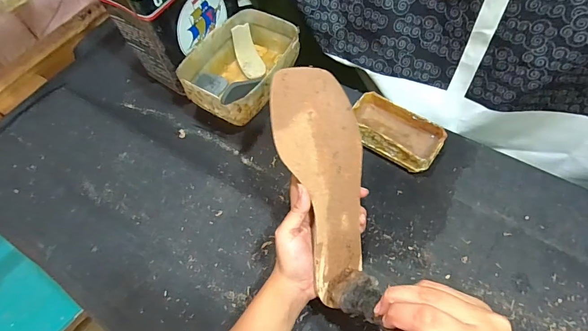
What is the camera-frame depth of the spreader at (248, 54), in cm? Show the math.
Opposite edges: (236, 25), (258, 78)
Actual size across the line of sight ≈ 9.5 cm
Apparent size = √((258 - 236)² + (78 - 25)²) = 57 px
Focal length ≈ 360 px
Depth = focal length × actual size / apparent size = 360 × 9.5 / 57 = 60.0 cm
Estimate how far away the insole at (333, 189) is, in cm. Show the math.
Opposite edges: (272, 78), (337, 307)
Actual size across the line of sight ≈ 24.0 cm
Apparent size = √((337 - 272)² + (307 - 78)²) = 238 px
Depth = focal length × actual size / apparent size = 360 × 24.0 / 238 = 36.3 cm
